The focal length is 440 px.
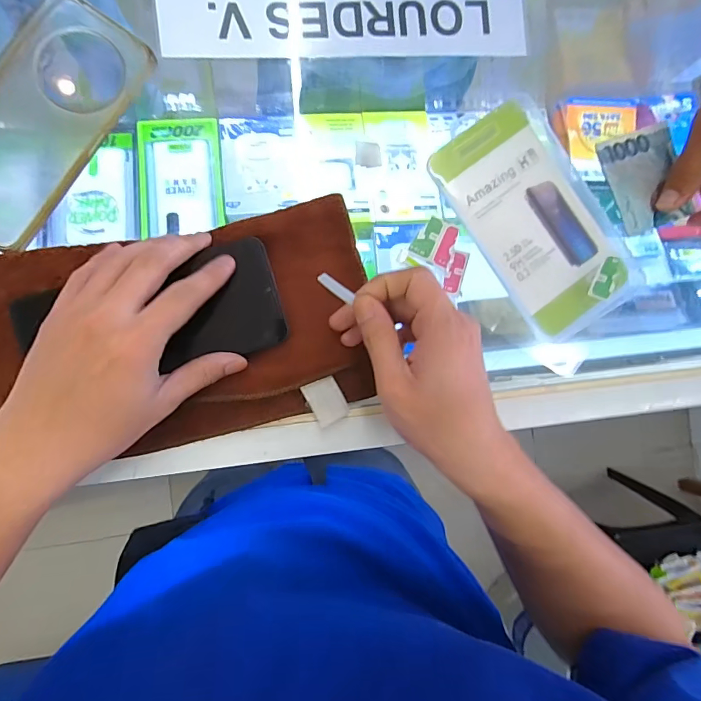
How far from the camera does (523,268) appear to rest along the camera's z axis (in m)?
0.346

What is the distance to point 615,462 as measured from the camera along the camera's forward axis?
1.688 metres

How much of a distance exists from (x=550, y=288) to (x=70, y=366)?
33.4 cm

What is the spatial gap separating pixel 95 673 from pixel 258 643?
9.1 cm

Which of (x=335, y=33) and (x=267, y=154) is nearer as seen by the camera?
(x=335, y=33)

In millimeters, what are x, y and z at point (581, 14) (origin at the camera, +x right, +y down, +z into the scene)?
(329, -479, 626)

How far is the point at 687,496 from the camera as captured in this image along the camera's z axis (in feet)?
5.104

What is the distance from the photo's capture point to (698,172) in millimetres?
331

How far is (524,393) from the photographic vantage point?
0.355 metres

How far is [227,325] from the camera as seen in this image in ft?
0.996

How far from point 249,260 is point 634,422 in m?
1.746

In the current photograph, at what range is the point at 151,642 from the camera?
10.11 inches

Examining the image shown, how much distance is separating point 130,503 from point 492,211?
898 mm

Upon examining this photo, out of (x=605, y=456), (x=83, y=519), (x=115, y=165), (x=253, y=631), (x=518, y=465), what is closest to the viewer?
(x=253, y=631)

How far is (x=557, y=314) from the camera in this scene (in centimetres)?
34.9

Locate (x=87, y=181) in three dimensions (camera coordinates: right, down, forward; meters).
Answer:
(-0.332, -0.213, 0.556)

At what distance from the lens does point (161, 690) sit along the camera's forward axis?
221 mm

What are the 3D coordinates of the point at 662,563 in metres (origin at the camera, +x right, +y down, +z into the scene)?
(0.811, 0.554, 1.140)

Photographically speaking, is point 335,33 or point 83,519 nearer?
point 335,33

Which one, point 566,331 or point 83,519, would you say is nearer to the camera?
point 566,331

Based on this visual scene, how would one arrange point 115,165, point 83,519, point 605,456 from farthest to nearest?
point 605,456 → point 83,519 → point 115,165

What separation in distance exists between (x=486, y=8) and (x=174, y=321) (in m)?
0.342

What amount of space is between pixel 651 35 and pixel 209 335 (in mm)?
758
